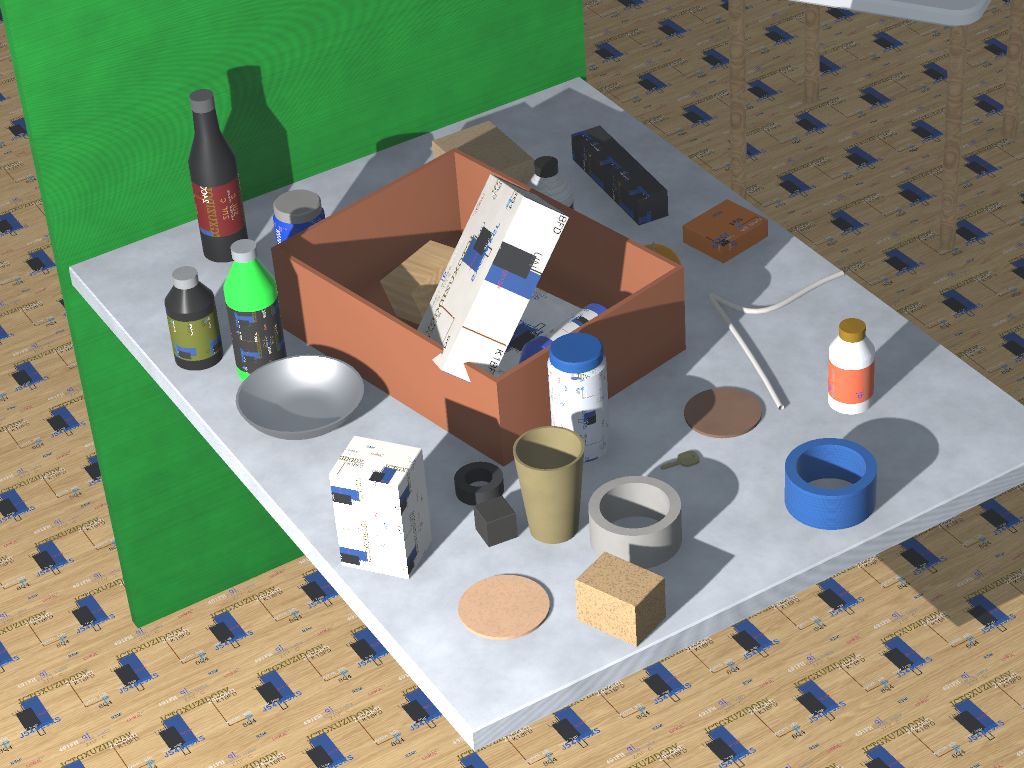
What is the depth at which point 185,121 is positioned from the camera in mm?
3125

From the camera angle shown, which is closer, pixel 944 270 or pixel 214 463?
pixel 214 463

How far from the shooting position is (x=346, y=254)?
3.018m

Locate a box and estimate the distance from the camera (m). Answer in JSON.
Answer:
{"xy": [620, 175], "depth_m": 3.156}

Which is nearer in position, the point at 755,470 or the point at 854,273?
the point at 755,470

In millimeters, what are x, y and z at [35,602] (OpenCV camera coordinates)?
(-701, 322, 3579)

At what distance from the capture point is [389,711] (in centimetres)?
335.3

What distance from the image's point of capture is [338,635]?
3481 millimetres

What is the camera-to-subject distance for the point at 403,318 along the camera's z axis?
297.9 cm

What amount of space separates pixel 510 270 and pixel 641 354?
232 mm

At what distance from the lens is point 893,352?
9.463 feet

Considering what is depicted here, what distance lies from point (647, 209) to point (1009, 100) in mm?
1467

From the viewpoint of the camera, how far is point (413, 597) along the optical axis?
2595 mm

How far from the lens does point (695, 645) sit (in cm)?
341.8

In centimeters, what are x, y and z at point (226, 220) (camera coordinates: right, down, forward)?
(-36.3, -20.8, 308.9)

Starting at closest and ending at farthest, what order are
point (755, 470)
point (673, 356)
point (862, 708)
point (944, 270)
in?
point (755, 470) < point (673, 356) < point (862, 708) < point (944, 270)

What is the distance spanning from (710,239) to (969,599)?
0.752 meters

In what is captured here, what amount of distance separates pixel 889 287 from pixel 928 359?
122.0 cm
